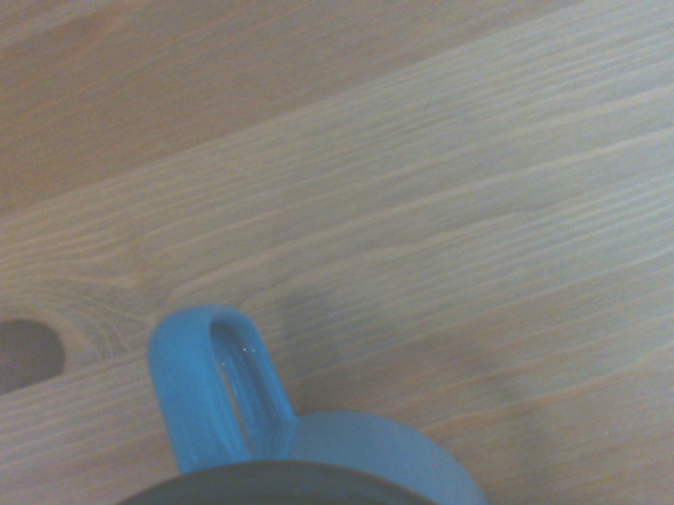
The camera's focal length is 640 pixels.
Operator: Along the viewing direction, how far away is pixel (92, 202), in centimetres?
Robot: The depth is 18 centimetres.
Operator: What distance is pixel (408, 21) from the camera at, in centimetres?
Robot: 17 centimetres, roughly.
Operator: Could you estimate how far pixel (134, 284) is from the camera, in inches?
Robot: Looks like 7 inches.
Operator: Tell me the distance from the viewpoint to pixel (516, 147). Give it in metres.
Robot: That's 0.17 metres.
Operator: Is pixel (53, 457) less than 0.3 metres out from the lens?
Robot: yes
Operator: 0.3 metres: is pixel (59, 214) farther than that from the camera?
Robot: no
